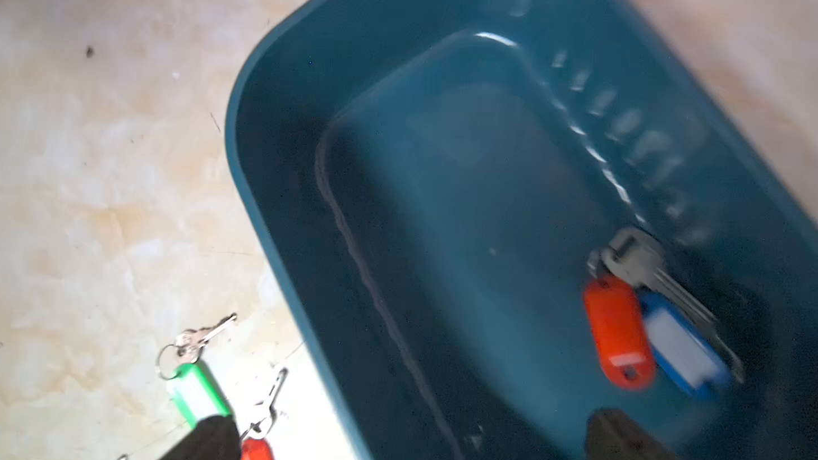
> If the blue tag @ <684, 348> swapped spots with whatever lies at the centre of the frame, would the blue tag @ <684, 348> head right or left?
left
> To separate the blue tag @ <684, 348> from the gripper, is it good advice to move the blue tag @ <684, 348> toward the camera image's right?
yes
